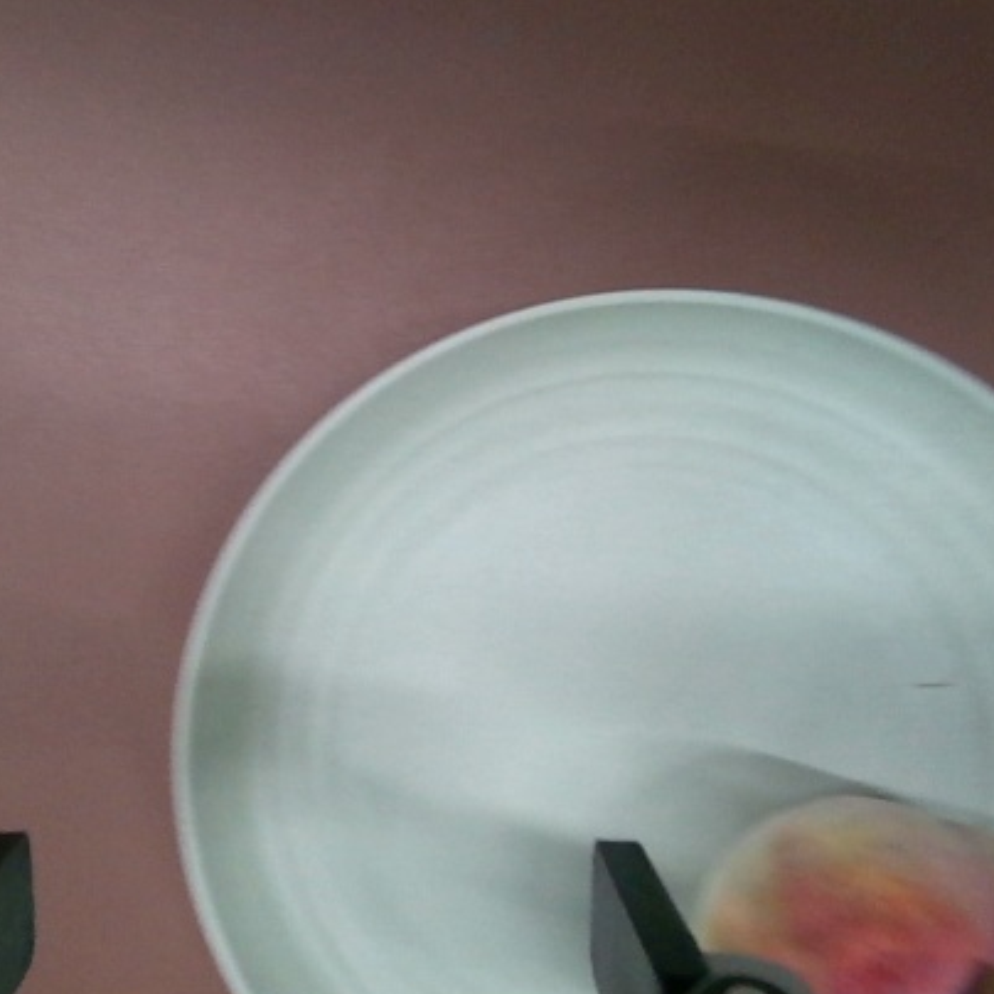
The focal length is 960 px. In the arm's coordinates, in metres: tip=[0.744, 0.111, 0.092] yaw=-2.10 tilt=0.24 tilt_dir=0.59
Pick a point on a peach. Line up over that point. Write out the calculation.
Peach: at (899, 909)
Spot straight below the gripper: (408, 742)
Offset right in the picture ~ 0.111 m
Offset up in the picture ~ -0.028 m
Picture right, in the arm's axes = (cos(yaw), sin(yaw)) = (cos(-2.10), sin(-2.10)) = (-0.505, -0.863)
Picture up, in the arm's axes = (-sin(yaw), cos(yaw)) = (0.863, -0.505)
Move = offset right * picture right + offset up * picture up = 0.111 * (-0.505, -0.863) + (-0.028) * (0.863, -0.505) = (-0.080, -0.082) m
Target = tip + move = (0.744, 0.111) + (-0.080, -0.082) = (0.664, 0.029) m
Length of the move = sqrt((-0.080)**2 + (-0.082)**2) = 0.115 m
Lined up already (within 0.02 m)? 0.115 >= 0.02, so no
